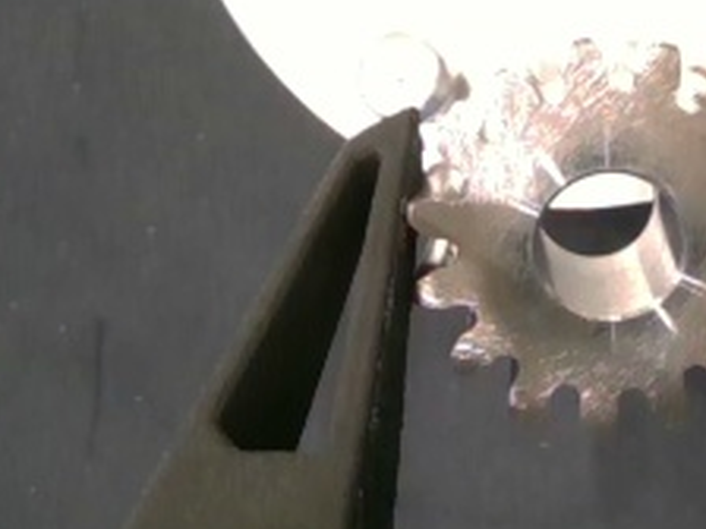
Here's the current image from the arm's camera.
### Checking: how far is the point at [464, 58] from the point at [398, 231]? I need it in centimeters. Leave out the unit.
7.6

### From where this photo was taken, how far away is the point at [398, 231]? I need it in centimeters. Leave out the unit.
10.2

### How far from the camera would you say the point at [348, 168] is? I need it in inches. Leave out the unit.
4.2

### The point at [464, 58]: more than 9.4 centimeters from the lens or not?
Yep.

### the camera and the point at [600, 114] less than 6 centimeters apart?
Nope.

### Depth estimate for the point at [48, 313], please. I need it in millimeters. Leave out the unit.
199

